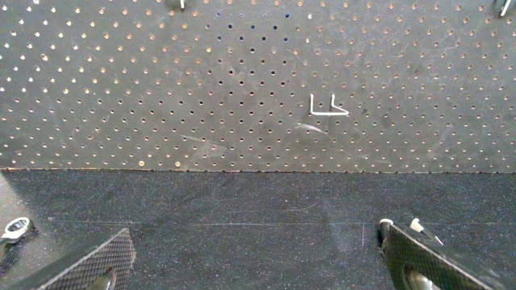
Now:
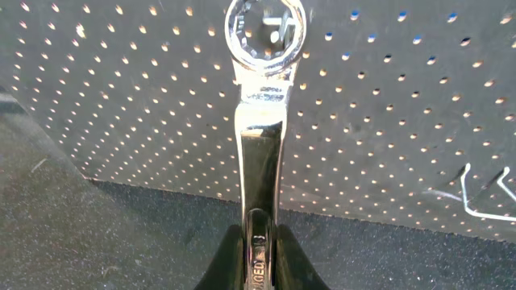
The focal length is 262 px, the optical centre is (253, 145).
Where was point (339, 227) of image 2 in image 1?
[246, 177]
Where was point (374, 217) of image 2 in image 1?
[271, 164]
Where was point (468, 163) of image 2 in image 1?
[311, 93]
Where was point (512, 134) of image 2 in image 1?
[324, 66]
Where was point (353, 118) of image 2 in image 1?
[233, 62]
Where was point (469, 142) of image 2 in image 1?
[305, 74]
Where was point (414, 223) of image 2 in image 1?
[301, 166]
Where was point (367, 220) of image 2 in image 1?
[267, 170]
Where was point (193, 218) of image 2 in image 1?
[115, 184]
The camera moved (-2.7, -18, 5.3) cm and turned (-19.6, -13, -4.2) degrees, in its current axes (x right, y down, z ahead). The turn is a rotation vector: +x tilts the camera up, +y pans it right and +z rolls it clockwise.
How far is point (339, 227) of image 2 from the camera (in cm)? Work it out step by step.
Match in image 1: (246, 177)
Lens distortion: small
Without the rotation = (246, 177) rotated by (19.6, 13, 4.2) degrees = (308, 87)
Disparity in y = 87 - 227 = -140 px
Pixels from centre = 87 - 145 = -58 px
Depth = (focal length * move down - pixels from centre * move ahead) / disparity = (262 * (-18) - (-58) * 5.3) / (-140) = (-4716 - (-307.4)) / (-140) = -4408.6 / (-140) = 31.5 cm
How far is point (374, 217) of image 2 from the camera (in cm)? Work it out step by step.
Match in image 1: (271, 164)
Lens distortion: small
Without the rotation = (271, 164) rotated by (19.6, 13, 4.2) degrees = (337, 75)
Disparity in y = 75 - 217 = -142 px
Pixels from centre = 75 - 145 = -70 px
Depth = (focal length * move down - pixels from centre * move ahead) / disparity = (262 * (-18) - (-70) * 5.3) / (-142) = (-4716 - (-371)) / (-142) = -4345 / (-142) = 30.6 cm
